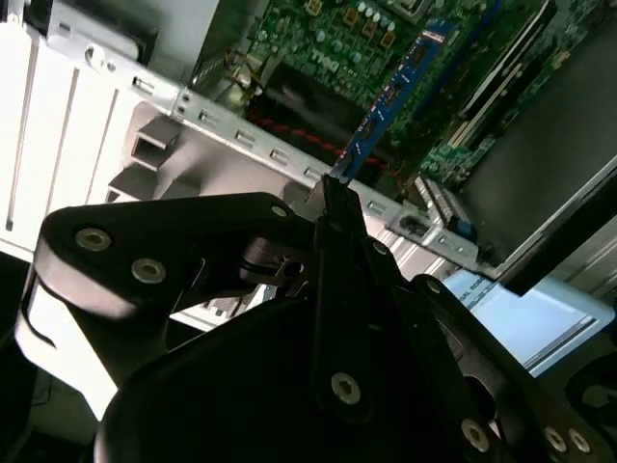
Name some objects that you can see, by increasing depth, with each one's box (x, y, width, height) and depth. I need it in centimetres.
- green motherboard: [248, 0, 356, 187], 26.8 cm
- open metal computer case: [0, 0, 617, 296], 37.6 cm
- gray plastic part: [132, 116, 49, 56], 38.3 cm
- gray plastic part: [109, 164, 48, 37], 40.3 cm
- gray plastic part: [160, 178, 41, 22], 40.7 cm
- light blue box: [443, 270, 172, 106], 49.1 cm

